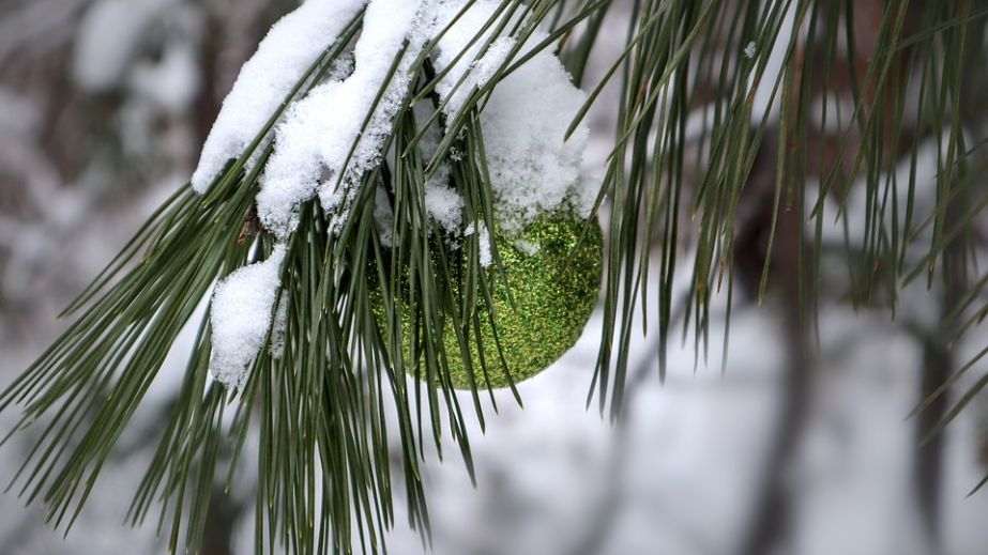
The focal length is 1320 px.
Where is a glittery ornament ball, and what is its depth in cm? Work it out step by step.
Location: (537, 303)
Edge pixels: (465, 388), (595, 221)
Size in pixels = √((595 − 465)² + (388 − 221)²) = 212 px
Real size ≈ 7.2 cm
Depth = focal length × real size / size in pixels = 1320 × 7.2 / 212 = 44.8 cm
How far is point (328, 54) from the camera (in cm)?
42.3
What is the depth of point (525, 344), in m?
0.46
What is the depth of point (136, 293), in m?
0.43
